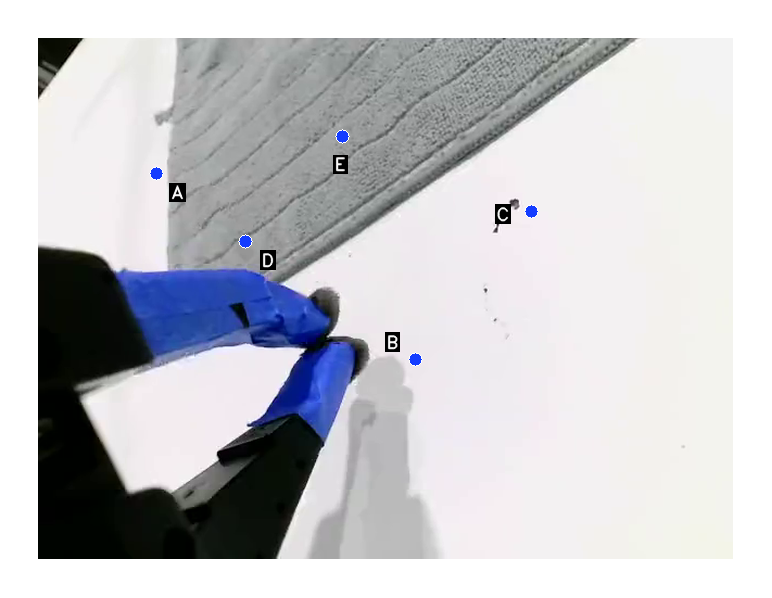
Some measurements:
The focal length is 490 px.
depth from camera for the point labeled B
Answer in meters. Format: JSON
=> {"result_m": 0.159}
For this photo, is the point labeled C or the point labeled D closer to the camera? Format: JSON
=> {"result": "point labeled C"}
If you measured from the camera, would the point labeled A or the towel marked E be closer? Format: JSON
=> {"result": "towel marked E"}
